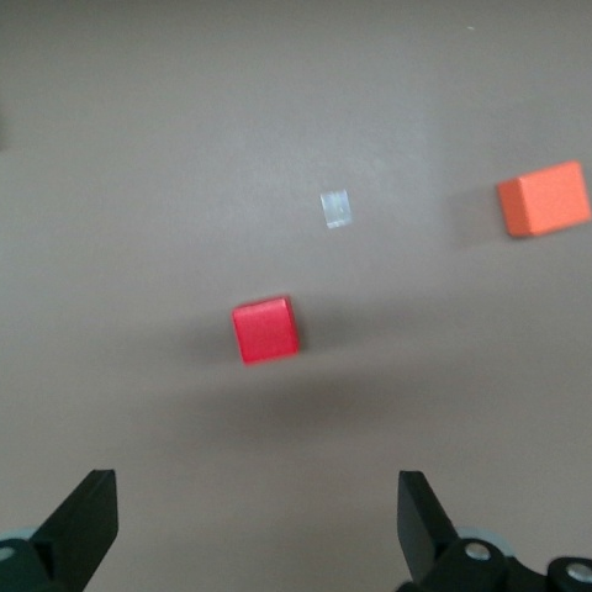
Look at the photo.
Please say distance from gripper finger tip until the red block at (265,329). 25.1 cm
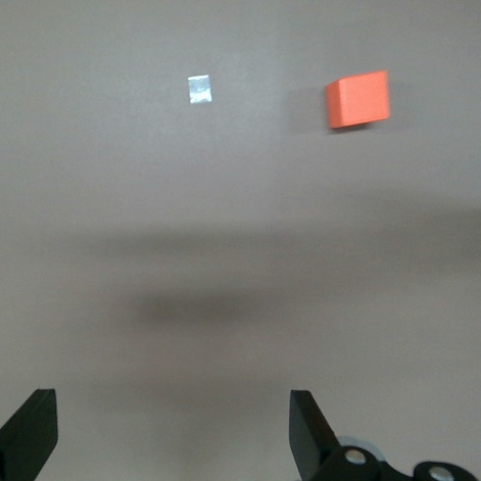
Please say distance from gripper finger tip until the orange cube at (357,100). 38.1 cm
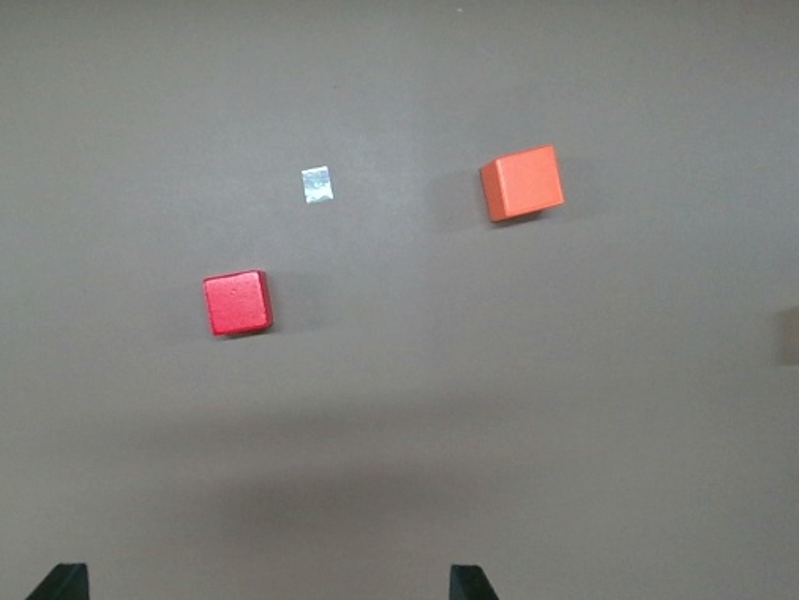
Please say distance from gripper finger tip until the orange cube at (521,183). 43.4 cm
